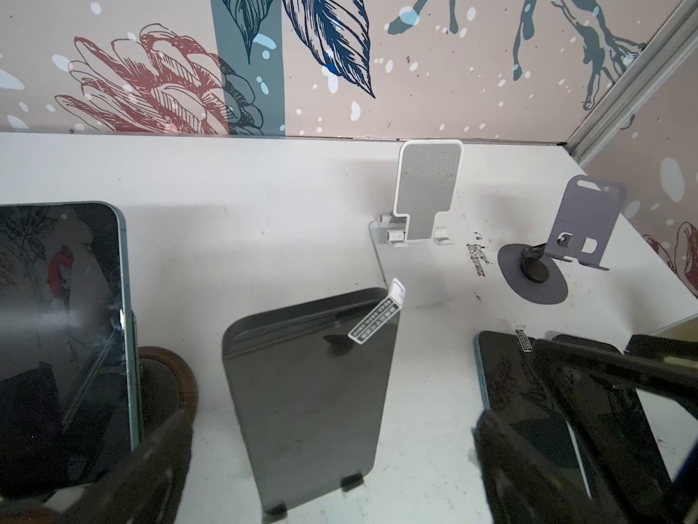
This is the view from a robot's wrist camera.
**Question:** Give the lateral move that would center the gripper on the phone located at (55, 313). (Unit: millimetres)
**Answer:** That's 150 mm to the left.

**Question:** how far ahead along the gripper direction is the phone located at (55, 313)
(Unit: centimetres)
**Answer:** Looks like 7.1 cm.

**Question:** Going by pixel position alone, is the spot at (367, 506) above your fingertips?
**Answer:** No.

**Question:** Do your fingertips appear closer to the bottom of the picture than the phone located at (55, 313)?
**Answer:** Yes.

